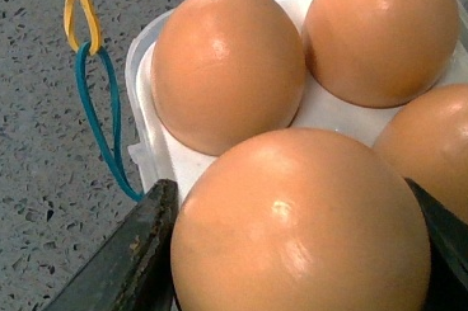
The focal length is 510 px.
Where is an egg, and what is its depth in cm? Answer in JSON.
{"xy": [300, 240], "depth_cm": 6.9}
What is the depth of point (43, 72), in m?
0.185
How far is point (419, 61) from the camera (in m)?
0.129
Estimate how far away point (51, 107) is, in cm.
17.8
